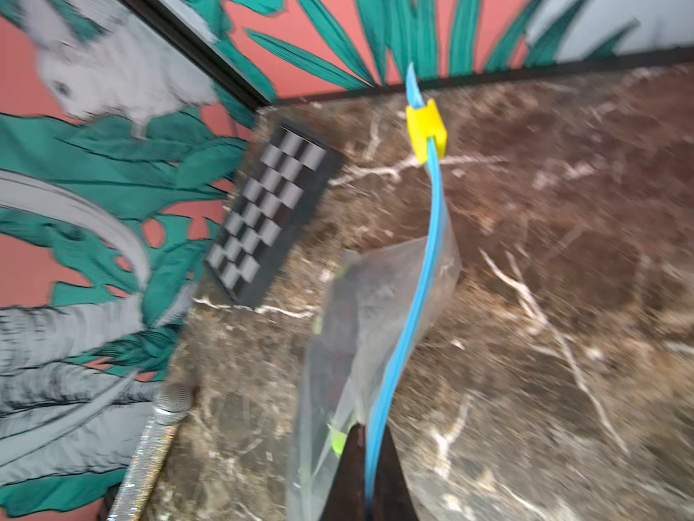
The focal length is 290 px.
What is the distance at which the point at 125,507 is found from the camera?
17.57 inches

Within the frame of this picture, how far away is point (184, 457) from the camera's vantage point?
0.44 m

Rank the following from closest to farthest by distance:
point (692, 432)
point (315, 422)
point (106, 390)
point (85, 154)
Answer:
1. point (692, 432)
2. point (315, 422)
3. point (85, 154)
4. point (106, 390)

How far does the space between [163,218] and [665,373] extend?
643mm

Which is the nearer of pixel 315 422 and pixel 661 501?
pixel 661 501

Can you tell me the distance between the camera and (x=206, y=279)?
1.727ft

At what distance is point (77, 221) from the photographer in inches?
17.58

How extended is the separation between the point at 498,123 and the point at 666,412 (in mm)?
255

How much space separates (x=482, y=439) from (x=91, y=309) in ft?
1.86

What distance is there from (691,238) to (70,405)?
0.77 m

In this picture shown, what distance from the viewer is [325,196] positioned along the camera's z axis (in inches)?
15.98

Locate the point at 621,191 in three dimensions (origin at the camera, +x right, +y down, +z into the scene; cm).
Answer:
(21.7, -5.1, 21.9)

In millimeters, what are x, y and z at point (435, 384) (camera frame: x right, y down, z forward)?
(82, 107, 265)

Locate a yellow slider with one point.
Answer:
(426, 130)

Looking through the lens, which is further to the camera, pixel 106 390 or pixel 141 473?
pixel 106 390

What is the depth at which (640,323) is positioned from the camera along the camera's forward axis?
0.19 metres

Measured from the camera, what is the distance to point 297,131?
416 mm

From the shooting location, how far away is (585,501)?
0.19 m
